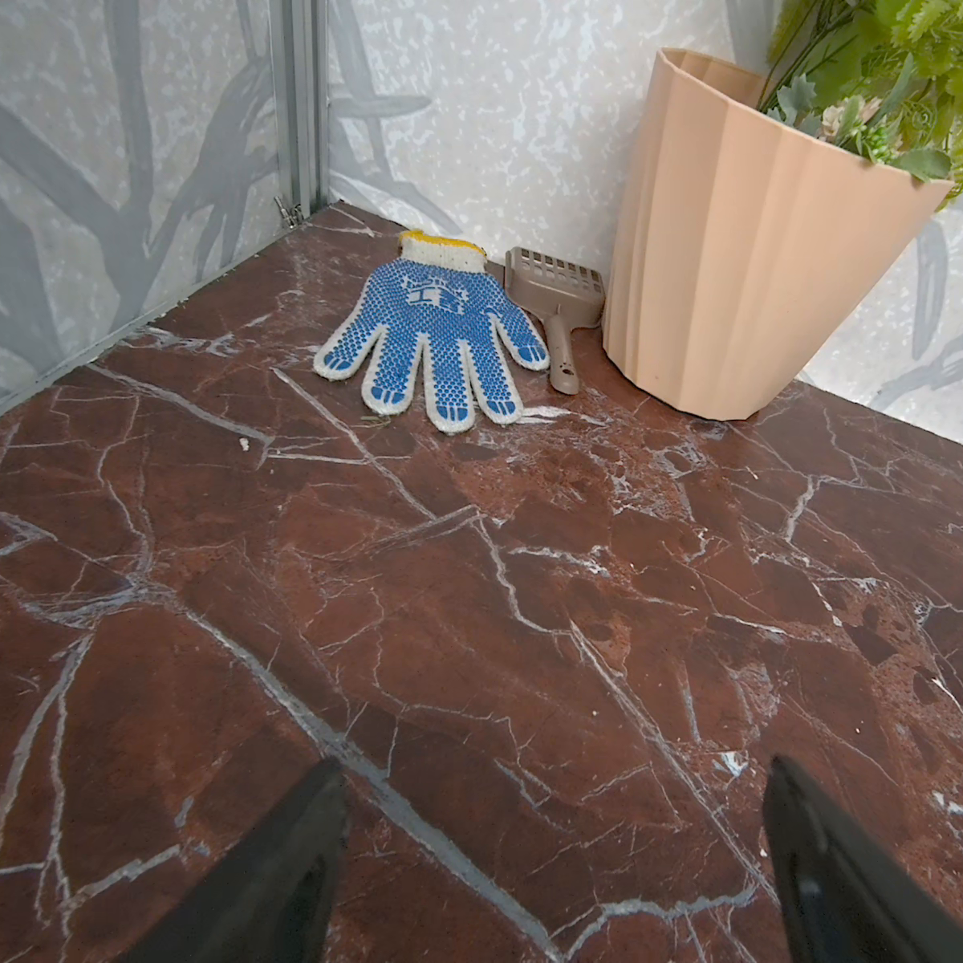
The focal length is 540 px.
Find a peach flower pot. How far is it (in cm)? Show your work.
Pixel: (761, 232)
Endpoints: (650, 392), (798, 132)
Size in pixels = sqrt((798 - 650)^2 + (392 - 132)^2) = 299 px
Real size: about 17.6 cm
Depth = focal length * real size / size in pixels = 540 * 17.6 / 299 = 31.8 cm
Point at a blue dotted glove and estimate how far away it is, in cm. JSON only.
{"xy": [436, 302], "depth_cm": 40.8}
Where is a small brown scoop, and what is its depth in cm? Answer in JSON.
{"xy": [558, 289], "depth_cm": 44.7}
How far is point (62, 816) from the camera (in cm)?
17.0
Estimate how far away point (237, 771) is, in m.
0.190
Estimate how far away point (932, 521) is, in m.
0.414
